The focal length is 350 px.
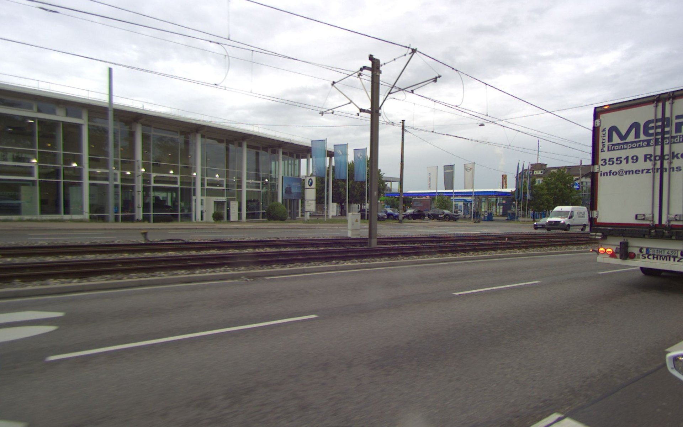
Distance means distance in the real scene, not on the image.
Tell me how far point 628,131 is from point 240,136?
35.1 m

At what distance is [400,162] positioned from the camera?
40.0 metres

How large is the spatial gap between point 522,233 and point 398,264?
16443 millimetres

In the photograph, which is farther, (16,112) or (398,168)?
(398,168)

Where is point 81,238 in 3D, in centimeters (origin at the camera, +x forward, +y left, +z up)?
(1415, 1061, -89)

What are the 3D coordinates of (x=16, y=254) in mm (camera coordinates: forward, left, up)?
(9363, 8763, -981)

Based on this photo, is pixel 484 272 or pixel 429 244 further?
pixel 429 244

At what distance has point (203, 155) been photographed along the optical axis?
116ft

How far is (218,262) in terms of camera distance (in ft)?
29.0

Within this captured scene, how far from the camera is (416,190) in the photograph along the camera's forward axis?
3060 inches

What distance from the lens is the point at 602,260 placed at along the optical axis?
7.63 meters

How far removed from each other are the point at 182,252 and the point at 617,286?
11.5 m

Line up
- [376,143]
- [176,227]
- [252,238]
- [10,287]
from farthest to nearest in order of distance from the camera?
1. [176,227]
2. [252,238]
3. [376,143]
4. [10,287]

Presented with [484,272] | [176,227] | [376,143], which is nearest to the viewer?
[484,272]

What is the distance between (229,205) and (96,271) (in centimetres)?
3063

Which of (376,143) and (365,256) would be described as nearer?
(365,256)

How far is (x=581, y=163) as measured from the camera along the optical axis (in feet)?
26.3

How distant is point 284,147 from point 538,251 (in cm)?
3462

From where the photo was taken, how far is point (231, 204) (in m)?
37.5

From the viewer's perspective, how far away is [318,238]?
16240mm

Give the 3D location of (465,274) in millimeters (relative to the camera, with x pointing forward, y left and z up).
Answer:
(8949, -3109, -1426)

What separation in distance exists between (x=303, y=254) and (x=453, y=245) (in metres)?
7.52

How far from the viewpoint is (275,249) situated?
41.4 ft
